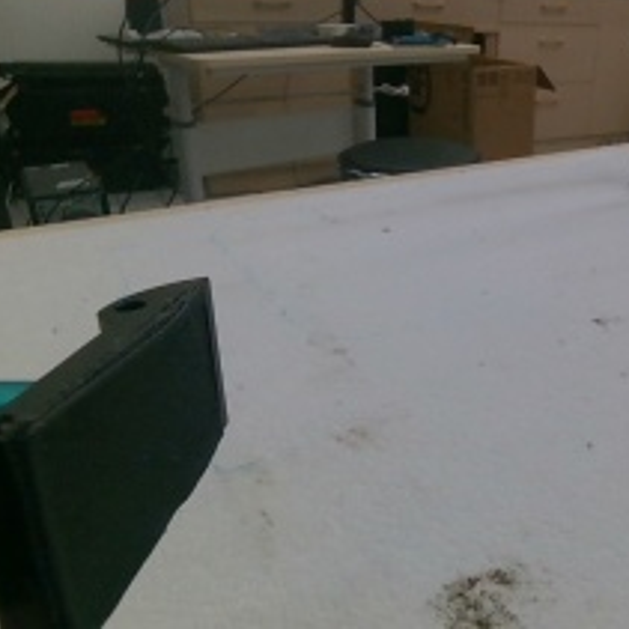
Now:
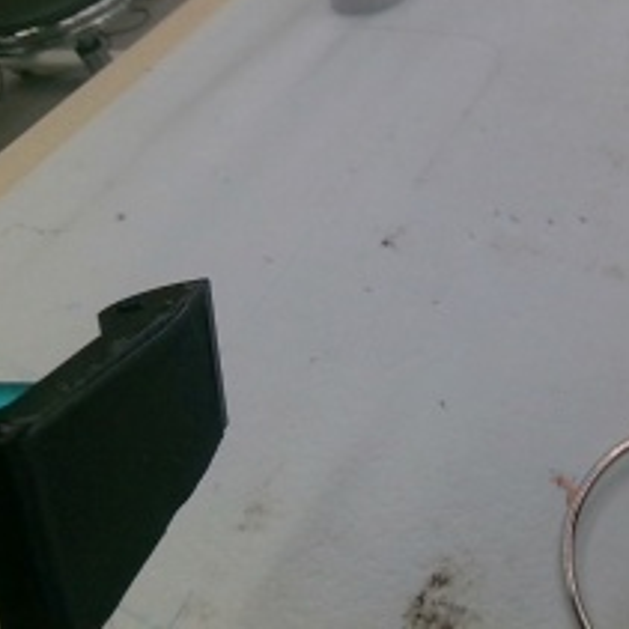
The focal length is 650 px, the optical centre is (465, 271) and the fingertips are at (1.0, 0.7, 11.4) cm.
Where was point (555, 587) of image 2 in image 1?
out of view
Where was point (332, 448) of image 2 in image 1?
[457, 426]
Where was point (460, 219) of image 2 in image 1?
out of view
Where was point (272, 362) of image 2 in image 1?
[443, 350]
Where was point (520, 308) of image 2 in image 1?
out of view
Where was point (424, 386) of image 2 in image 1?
[579, 425]
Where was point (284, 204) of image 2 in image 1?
[519, 268]
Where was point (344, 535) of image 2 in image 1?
[428, 491]
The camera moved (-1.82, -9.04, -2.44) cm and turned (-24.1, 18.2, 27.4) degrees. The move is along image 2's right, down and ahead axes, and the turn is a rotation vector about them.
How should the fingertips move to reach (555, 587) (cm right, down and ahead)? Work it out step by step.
Match in image 1: out of view, so can't triangulate
Depth by eye ~ 19.6 cm
Right of the camera = (x - centre x) * depth / focal length = (555 - 465) * 19.6 / 650 = 2.7 cm
Down from the camera = (y - centre y) * depth / focal length = (587 - 271) * 19.6 / 650 = 9.5 cm
Offset = (right, down, depth) - fingertips = (2.7, 9.5, 19.6) - (1.0, 0.7, 11.4) = (1.7, 8.8, 8.2) cm
Would closing now pinch that exact spot? no
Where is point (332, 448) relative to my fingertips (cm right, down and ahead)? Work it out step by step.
Match in image 1: (457, 426)
Lens distortion: small
Without the rotation = (457, 426) rotated by (24.1, -18.2, -27.4) degrees = (259, 194)
Shift in y = 194 - 448 = -254 px
Pixels from centre = 194 - 271 = -77 px
Depth = (focal length * move down - pixels from centre * move ahead) / shift = (650 * (-9.04) - (-77) * (-2.44)) / (-254) = (-5876 - 187.88) / (-254) = -6063.88 / (-254) = 23.9 cm
Right of the camera = (x - centre x) * depth / focal length = (332 - 465) * 23.9 / 650 = -4.9 cm
Down from the camera = (y - centre y) * depth / focal length = (448 - 271) * 23.9 / 650 = 6.5 cm
Offset = (right, down, depth) - fingertips = (-4.9, 6.5, 23.9) - (1.0, 0.7, 11.4) = (-5.9, 5.8, 12.5) cm
Would closing now pinch that exact spot? no
